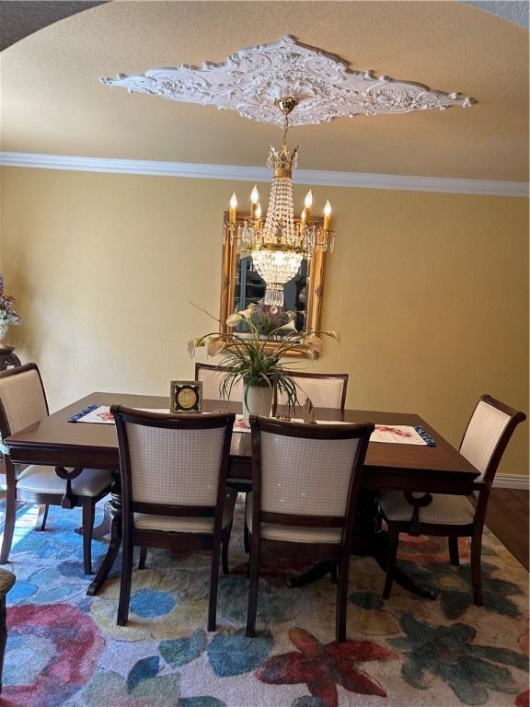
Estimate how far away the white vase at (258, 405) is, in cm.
268.4
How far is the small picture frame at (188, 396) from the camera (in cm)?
267.0
